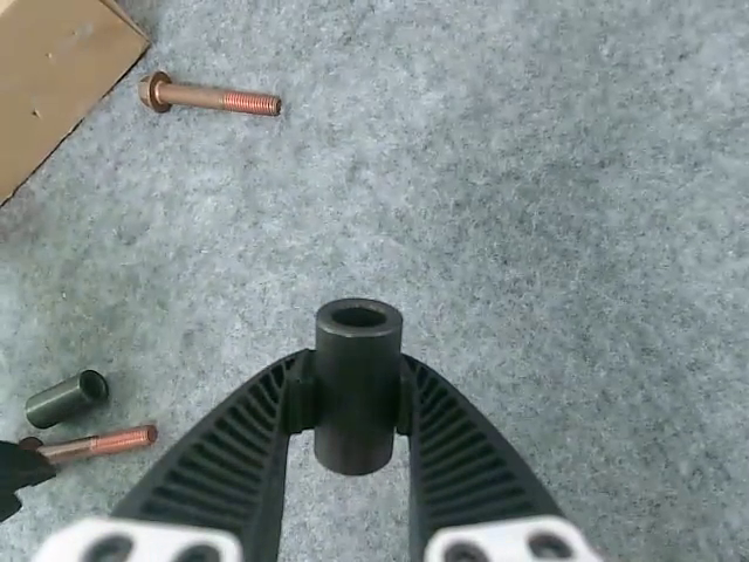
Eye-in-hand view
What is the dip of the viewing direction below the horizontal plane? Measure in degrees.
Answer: 72
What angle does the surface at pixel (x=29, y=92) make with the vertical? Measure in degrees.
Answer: 1
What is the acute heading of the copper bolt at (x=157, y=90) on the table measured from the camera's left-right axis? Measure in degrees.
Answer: 9
